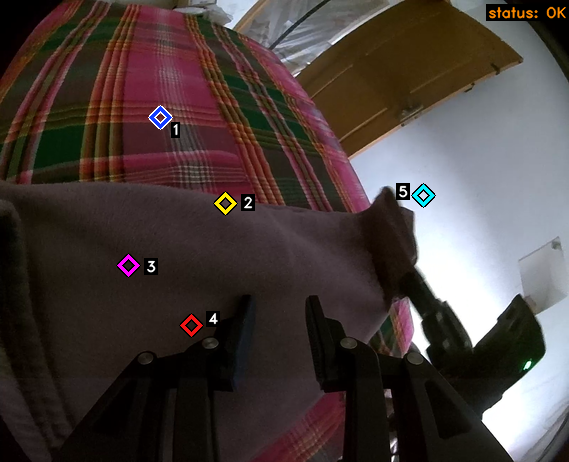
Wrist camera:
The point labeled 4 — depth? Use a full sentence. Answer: The point labeled 4 lies at roughly 9.6 cm from the camera.
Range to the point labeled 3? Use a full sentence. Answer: Looking through the camera, the point labeled 3 is about 7.7 cm away.
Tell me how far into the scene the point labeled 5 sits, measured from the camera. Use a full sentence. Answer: The distance between the camera and the point labeled 5 comes out to 116.8 cm.
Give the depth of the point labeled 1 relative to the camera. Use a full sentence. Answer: The camera is separated from the point labeled 1 by 13.4 cm.
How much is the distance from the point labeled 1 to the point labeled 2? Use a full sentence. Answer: The estimated distance from the point labeled 2 to the point labeled 1 is 10.6 cm.
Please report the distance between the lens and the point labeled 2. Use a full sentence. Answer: From the lens, the point labeled 2 is about 11.5 cm away.
